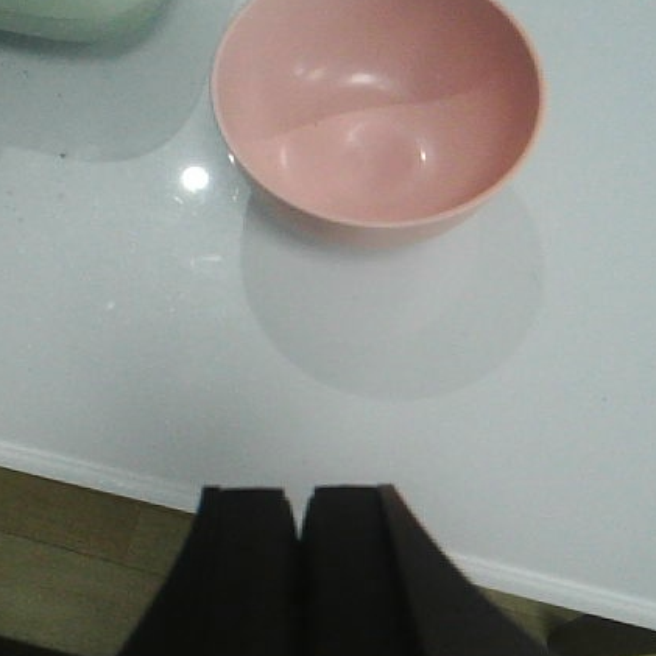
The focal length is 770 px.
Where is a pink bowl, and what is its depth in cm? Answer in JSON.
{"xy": [377, 105], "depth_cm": 36.2}
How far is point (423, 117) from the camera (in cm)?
35.5
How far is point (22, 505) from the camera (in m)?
1.101
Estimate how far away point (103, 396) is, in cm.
31.9
